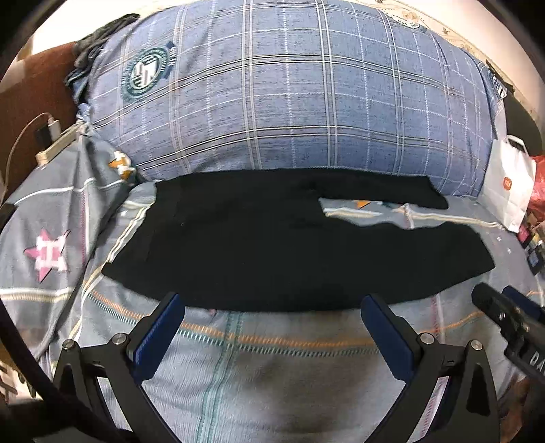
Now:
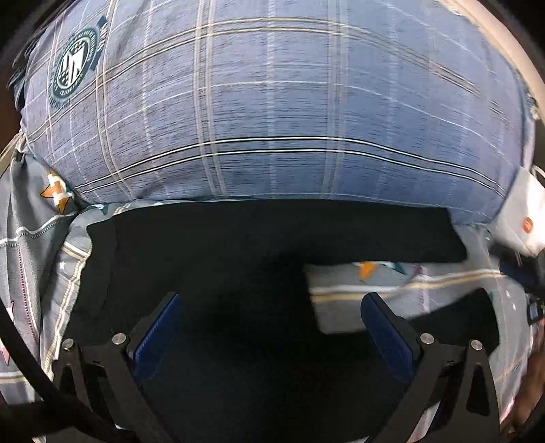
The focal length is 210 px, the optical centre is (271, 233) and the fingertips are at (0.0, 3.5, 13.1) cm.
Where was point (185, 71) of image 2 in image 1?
[237, 86]
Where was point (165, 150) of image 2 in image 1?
[222, 134]
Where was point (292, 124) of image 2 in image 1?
[304, 119]
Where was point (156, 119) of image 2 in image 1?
[216, 114]
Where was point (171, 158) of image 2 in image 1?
[226, 140]
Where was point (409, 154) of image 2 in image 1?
[385, 134]
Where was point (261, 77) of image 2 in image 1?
[283, 91]
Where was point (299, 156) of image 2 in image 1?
[310, 139]
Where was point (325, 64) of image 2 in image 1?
[321, 81]
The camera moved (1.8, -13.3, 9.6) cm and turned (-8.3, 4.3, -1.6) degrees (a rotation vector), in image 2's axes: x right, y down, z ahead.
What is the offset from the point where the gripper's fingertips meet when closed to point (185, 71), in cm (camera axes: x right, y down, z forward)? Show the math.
In image 1: (237, 86)
Lens distortion: too large to triangulate
Depth ≈ 16.3 cm
Right of the camera ≈ -9.4 cm
Down from the camera ≈ -17.7 cm
Offset = (right, down, depth) - fingertips = (-9.4, -17.7, 16.3) - (0.0, 3.5, 13.1) = (-9.4, -21.2, 3.2) cm
Between the fingers? no
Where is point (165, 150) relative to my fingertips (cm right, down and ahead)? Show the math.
In image 1: (222, 134)
Lens distortion: too large to triangulate
Depth ≈ 21.7 cm
Right of the camera ≈ -13.0 cm
Down from the camera ≈ -10.1 cm
Offset = (right, down, depth) - fingertips = (-13.0, -10.1, 21.7) - (0.0, 3.5, 13.1) = (-13.0, -13.6, 8.6) cm
Between the fingers? no
